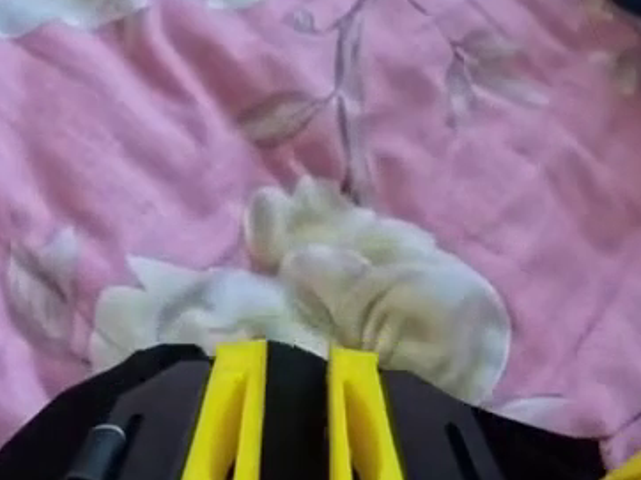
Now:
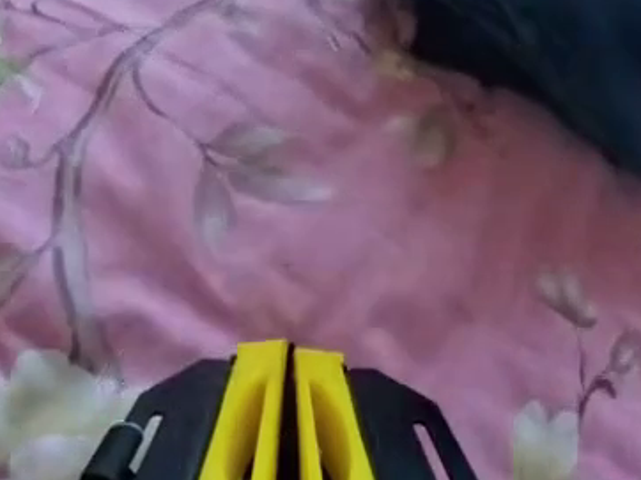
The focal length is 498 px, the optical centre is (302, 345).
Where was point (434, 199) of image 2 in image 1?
[627, 123]
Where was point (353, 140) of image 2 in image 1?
[565, 63]
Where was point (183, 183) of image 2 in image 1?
[438, 69]
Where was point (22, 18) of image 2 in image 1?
out of view
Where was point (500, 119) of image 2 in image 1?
out of view
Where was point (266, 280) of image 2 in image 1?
[496, 155]
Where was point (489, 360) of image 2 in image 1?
out of view
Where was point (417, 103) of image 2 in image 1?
[616, 42]
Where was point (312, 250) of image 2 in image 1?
[533, 142]
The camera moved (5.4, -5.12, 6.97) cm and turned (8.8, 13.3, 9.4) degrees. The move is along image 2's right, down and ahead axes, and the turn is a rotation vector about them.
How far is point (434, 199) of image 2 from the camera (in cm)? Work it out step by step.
Same point in image 1: (627, 123)
Lens distortion: too large to triangulate
Depth ≈ 30.7 cm
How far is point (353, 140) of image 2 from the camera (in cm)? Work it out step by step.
Same point in image 1: (565, 63)
Lens distortion: too large to triangulate
Depth ≈ 30.5 cm
